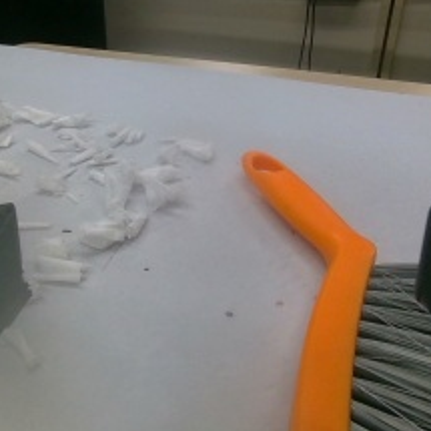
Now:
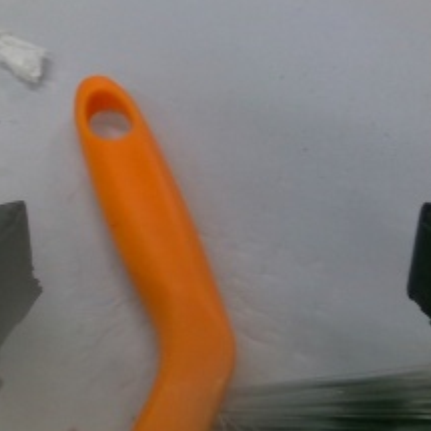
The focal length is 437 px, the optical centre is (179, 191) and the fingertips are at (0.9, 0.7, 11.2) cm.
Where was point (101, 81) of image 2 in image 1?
[256, 152]
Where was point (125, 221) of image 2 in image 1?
[289, 207]
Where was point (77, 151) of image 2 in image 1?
[247, 185]
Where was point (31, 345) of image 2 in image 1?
[243, 269]
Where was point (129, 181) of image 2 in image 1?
[289, 189]
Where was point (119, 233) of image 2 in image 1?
[287, 213]
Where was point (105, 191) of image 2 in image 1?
[273, 197]
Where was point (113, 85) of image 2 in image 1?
[264, 154]
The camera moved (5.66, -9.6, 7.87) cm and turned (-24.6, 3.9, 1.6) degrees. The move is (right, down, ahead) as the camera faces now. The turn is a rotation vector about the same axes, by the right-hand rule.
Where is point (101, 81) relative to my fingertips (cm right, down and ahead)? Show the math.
Same point in image 1: (256, 152)
Lens distortion: small
Corrected for the turn = (256, 152) rotated by (24.6, -3.9, -1.6) degrees = (230, -59)
Disparity in y = -59 - 81 = -140 px
Pixels from centre = -59 - 191 = -250 px
Depth = (focal length · move down - pixels from centre · move ahead) / disparity = (437 · (-9.6) - (-250) · 7.87) / (-140) = (-4195.2 - (-1967.5)) / (-140) = -2227.7 / (-140) = 15.9 cm
Right of the camera = (x - centre x) · depth / focal length = (101 - 179) · 15.9 / 437 = -2.8 cm
Down from the camera = (y - centre y) · depth / focal length = (81 - 191) · 15.9 / 437 = -4.0 cm
From the fingertips = (right, down, depth) - fingertips = (-2.8, -4.0, 15.9) - (0.9, 0.7, 11.2) = (-3.7, -4.7, 4.7) cm
Is that point where the fingertips would close? no
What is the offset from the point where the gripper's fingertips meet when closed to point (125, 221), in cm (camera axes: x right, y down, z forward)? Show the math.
Same point in image 1: (289, 207)
Lens distortion: small
Corrected for the turn = (289, 207) rotated by (24.6, -3.9, -1.6) degrees = (263, 8)
Disparity in y = 8 - 221 = -213 px
Pixels from centre = 8 - 191 = -183 px
Depth = (focal length · move down - pixels from centre · move ahead) / disparity = (437 · (-9.6) - (-183) · 7.87) / (-213) = (-4195.2 - (-1440.21)) / (-213) = -2754.99 / (-213) = 12.9 cm
Right of the camera = (x - centre x) · depth / focal length = (125 - 179) · 12.9 / 437 = -1.6 cm
Down from the camera = (y - centre y) · depth / focal length = (221 - 191) · 12.9 / 437 = 0.9 cm
From the fingertips = (right, down, depth) - fingertips = (-1.6, 0.9, 12.9) - (0.9, 0.7, 11.2) = (-2.5, 0.2, 1.7) cm
Is that point where the fingertips would close? no
